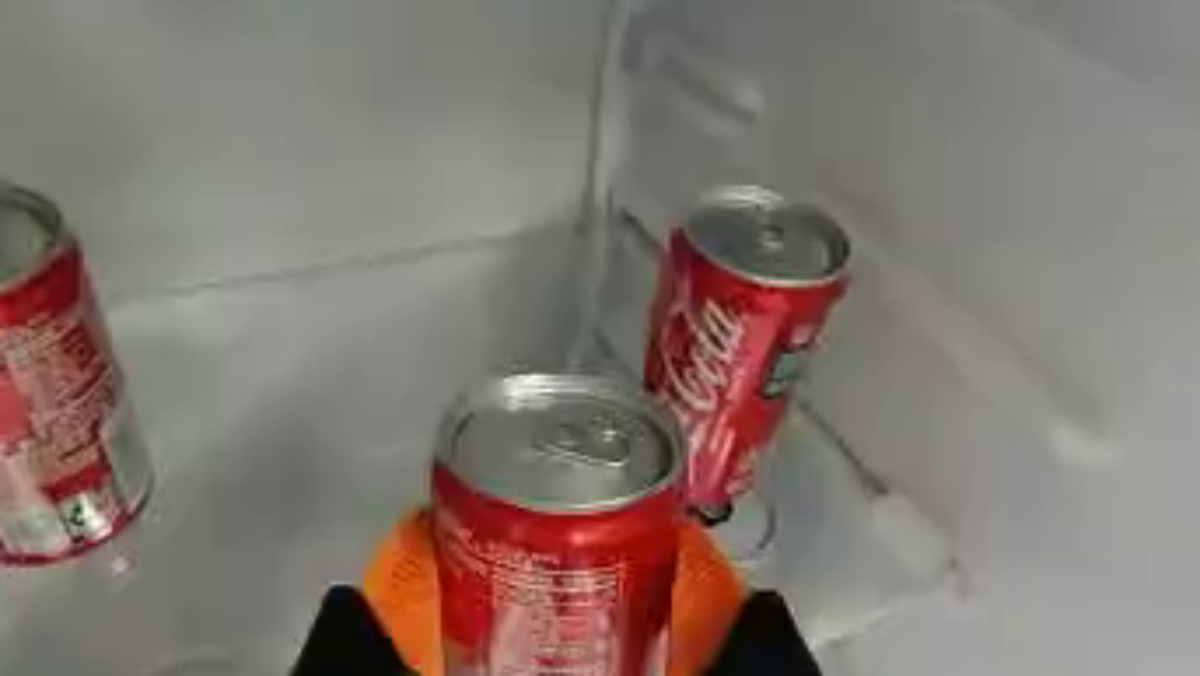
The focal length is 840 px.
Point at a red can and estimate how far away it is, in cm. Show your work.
Location: (753, 278)
Edges: (651, 310), (794, 378)
Span in the image = √((794 − 651)² + (378 − 310)²) = 158 px
Physical span ≈ 5.1 cm
Distance from the camera = focal length × physical span ÷ span in the image = 840 × 5.1 ÷ 158 = 27.1 cm
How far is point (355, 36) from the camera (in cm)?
37.1
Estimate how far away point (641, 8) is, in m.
0.40
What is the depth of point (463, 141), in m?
0.42
